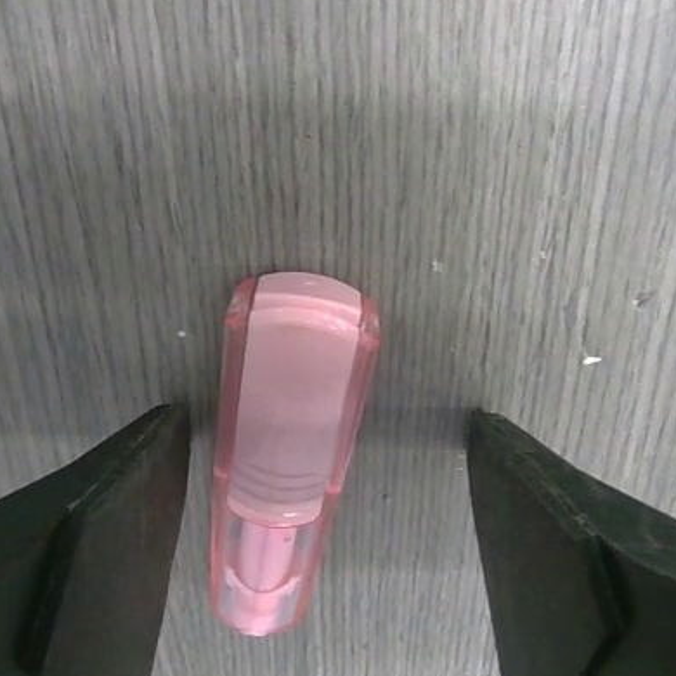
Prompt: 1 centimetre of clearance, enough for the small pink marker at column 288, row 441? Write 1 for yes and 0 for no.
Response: 0

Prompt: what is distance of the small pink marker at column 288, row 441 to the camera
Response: 13.5 centimetres.

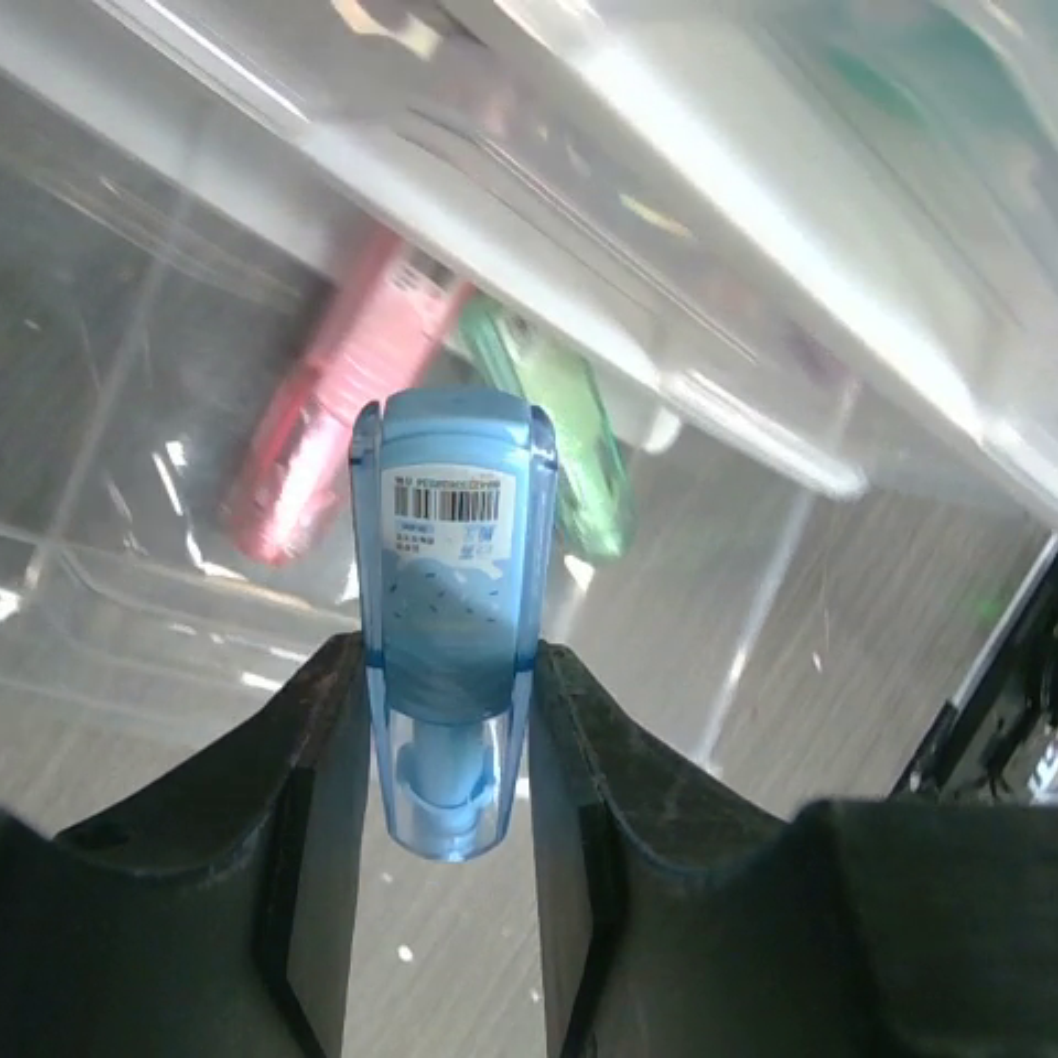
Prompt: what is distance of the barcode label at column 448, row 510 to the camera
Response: 12.6 centimetres.

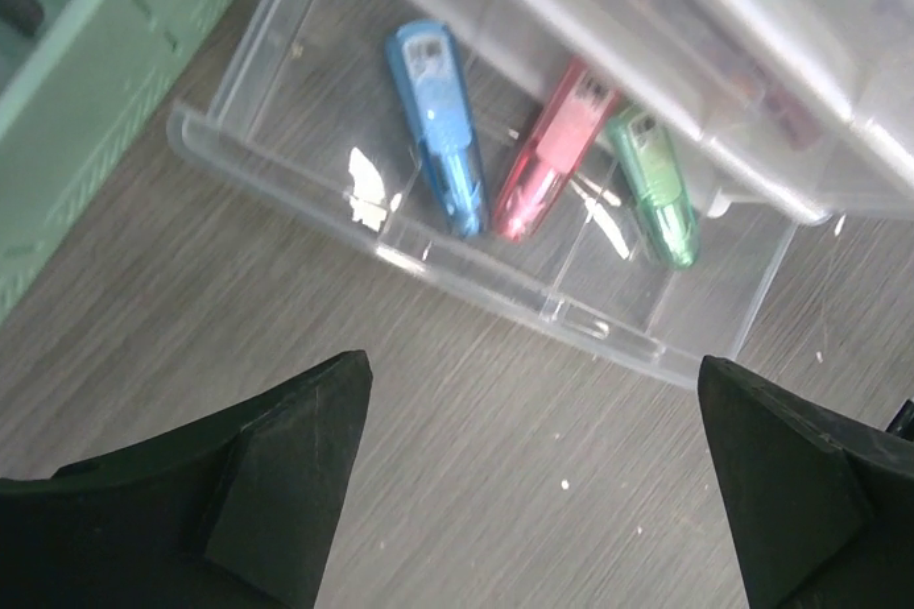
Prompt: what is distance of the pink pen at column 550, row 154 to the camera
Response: 24.3 centimetres.

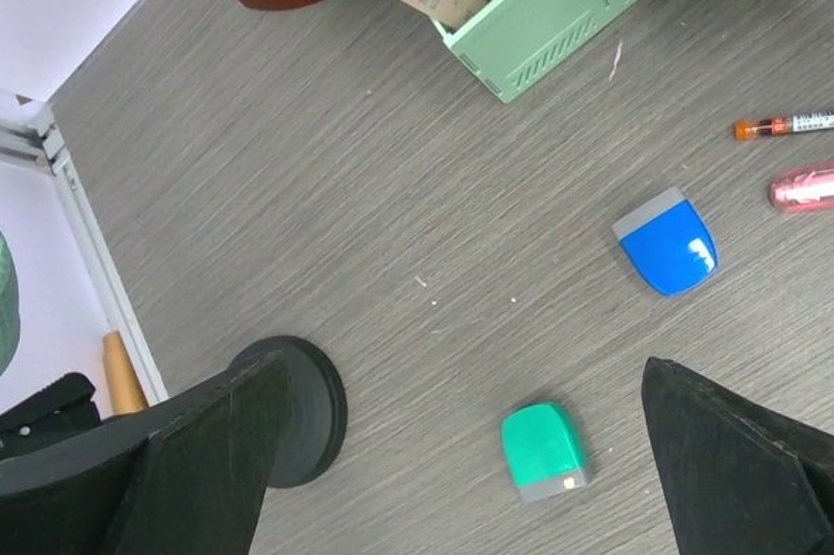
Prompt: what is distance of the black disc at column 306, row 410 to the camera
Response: 42.6 centimetres.

